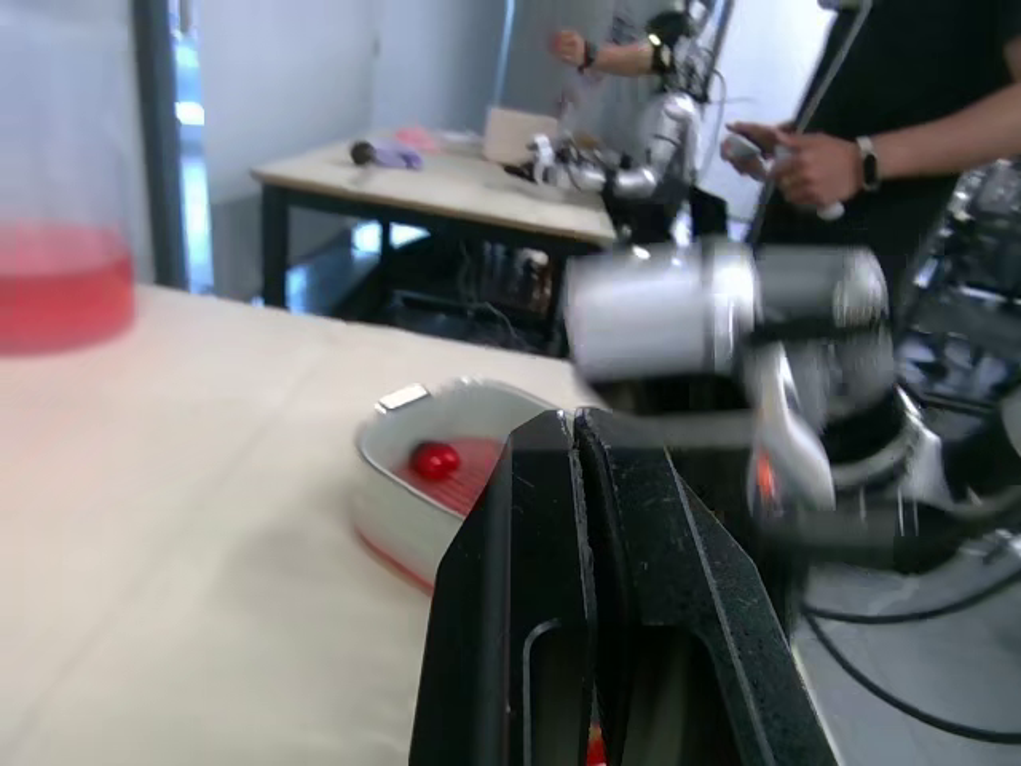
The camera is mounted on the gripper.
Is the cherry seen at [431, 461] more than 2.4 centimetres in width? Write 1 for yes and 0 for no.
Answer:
1
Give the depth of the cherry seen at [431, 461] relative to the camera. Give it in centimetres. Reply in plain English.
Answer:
From where the picture was taken, the cherry seen at [431, 461] is about 42.2 centimetres away.
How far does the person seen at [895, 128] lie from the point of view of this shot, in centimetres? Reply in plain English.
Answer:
Seen from the camera, the person seen at [895, 128] lies at a depth of 90.8 centimetres.
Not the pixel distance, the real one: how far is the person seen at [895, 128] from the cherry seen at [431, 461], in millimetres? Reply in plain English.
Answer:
Going straight from the person seen at [895, 128] to the cherry seen at [431, 461] covers 894 millimetres.
